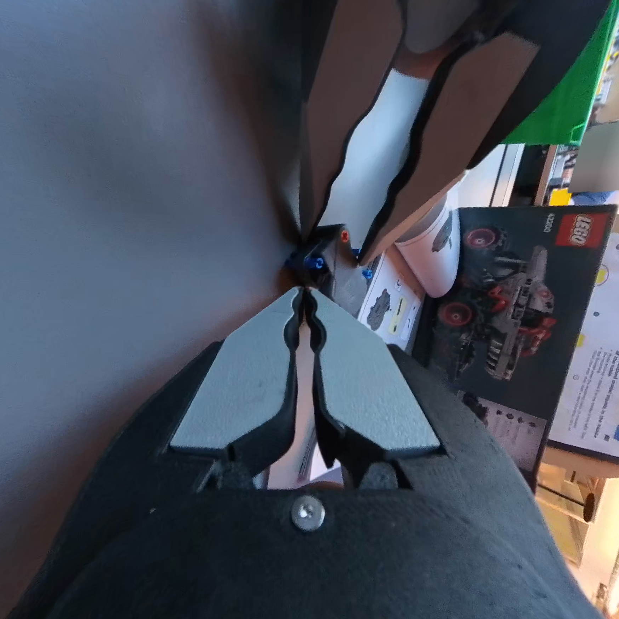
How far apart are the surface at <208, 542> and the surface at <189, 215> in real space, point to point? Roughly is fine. roughly 11cm
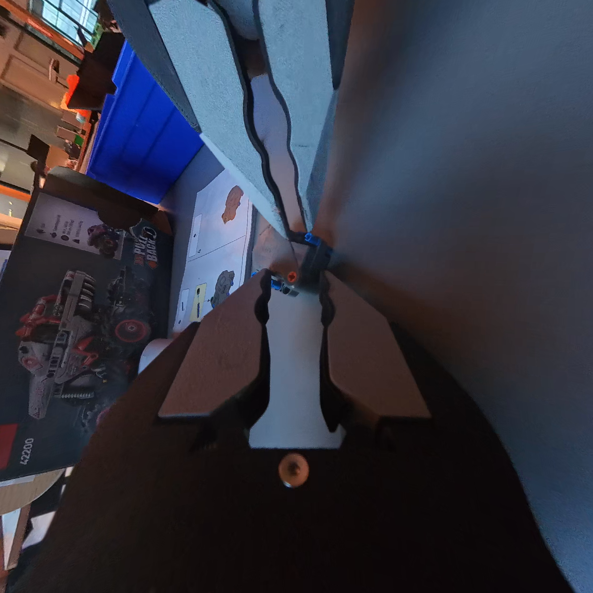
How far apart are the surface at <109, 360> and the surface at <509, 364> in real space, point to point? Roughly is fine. roughly 31cm
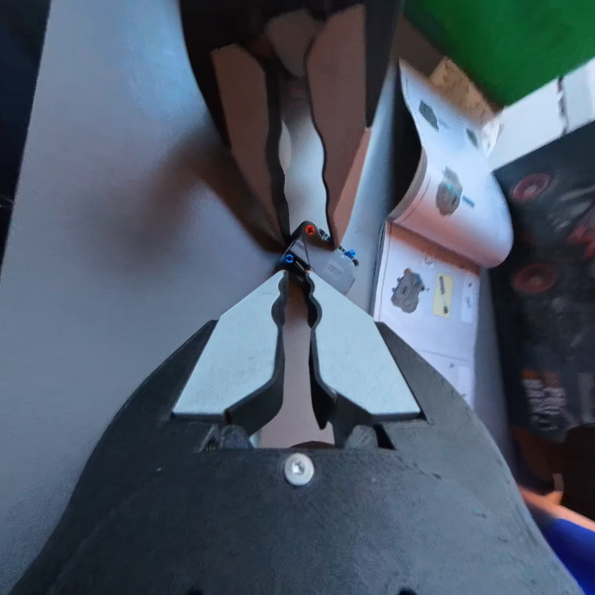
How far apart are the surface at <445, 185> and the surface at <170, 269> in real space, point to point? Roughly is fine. roughly 20cm
